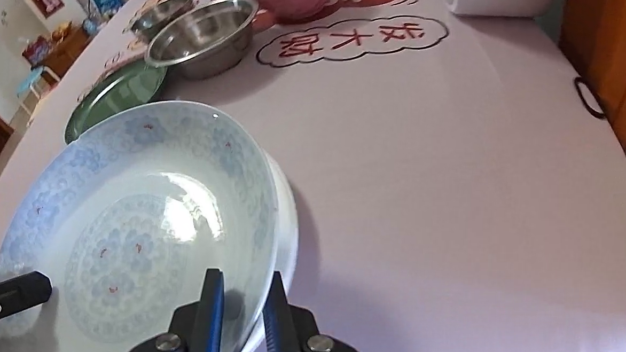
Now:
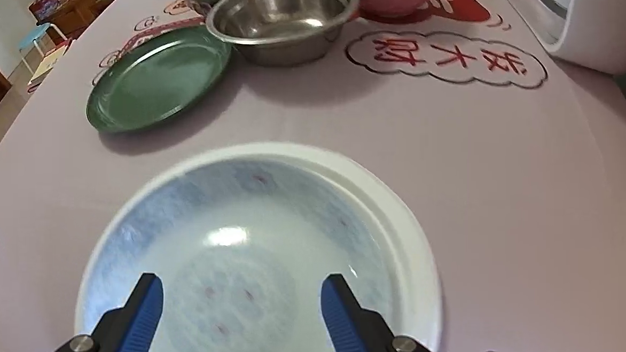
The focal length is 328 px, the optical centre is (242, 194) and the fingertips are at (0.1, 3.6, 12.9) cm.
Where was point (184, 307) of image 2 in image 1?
[81, 273]
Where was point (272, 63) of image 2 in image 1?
[199, 76]
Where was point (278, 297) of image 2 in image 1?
[167, 245]
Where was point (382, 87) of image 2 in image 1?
[279, 78]
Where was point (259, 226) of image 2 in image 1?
[149, 174]
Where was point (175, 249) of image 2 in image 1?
[78, 218]
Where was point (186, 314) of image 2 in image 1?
[82, 280]
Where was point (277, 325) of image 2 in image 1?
[167, 276]
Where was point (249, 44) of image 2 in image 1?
[175, 63]
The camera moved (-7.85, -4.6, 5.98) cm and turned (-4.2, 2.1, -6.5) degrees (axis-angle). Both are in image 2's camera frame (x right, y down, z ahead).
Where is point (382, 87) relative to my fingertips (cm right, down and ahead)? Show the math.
In image 1: (279, 78)
Lens distortion: too large to triangulate
Estimated depth: about 25.2 cm
Right of the camera: about 12.0 cm
Down from the camera: about -9.2 cm
From the fingertips = (right, down, depth) - fingertips = (12.0, -9.2, 25.2) - (0.1, 3.6, 12.9) = (11.9, -12.8, 12.3) cm
Between the fingers? no
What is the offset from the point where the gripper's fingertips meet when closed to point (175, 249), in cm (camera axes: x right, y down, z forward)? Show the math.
In image 1: (78, 218)
Lens distortion: too large to triangulate
Estimated depth: about 21.8 cm
Right of the camera = (x - centre x) * depth / focal length = (175 - 242) * 21.8 / 328 = -4.5 cm
Down from the camera = (y - centre y) * depth / focal length = (249 - 194) * 21.8 / 328 = 3.7 cm
From the fingertips = (right, down, depth) - fingertips = (-4.5, 3.7, 21.8) - (0.1, 3.6, 12.9) = (-4.6, 0.1, 8.9) cm
Between the fingers? no
